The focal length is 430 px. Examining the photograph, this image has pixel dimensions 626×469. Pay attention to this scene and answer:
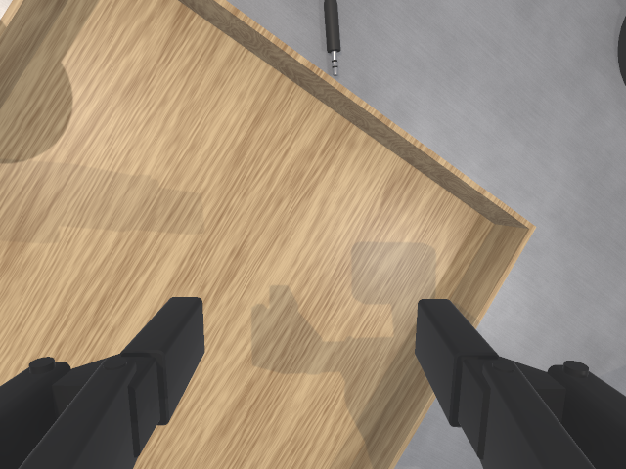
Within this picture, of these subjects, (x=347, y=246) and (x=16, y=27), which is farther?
(x=347, y=246)

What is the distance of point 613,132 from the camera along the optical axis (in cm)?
31.0

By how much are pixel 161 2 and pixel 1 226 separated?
14.6cm

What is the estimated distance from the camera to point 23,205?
228mm

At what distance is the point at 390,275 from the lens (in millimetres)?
280

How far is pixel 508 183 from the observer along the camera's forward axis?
296 millimetres

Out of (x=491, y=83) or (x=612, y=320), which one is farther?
(x=612, y=320)

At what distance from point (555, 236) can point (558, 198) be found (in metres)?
0.027

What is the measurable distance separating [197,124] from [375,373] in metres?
0.192

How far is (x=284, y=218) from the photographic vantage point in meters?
0.260

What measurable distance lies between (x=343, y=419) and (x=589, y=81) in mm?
287

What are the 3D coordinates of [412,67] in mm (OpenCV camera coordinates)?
(62, -105, 271)

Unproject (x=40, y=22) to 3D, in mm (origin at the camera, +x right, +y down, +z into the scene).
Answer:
(-133, -103, 210)

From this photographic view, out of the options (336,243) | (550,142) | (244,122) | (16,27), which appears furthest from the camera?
(550,142)

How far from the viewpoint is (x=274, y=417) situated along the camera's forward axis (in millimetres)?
273

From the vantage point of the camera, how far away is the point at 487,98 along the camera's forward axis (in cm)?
28.5

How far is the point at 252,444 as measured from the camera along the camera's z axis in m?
0.272
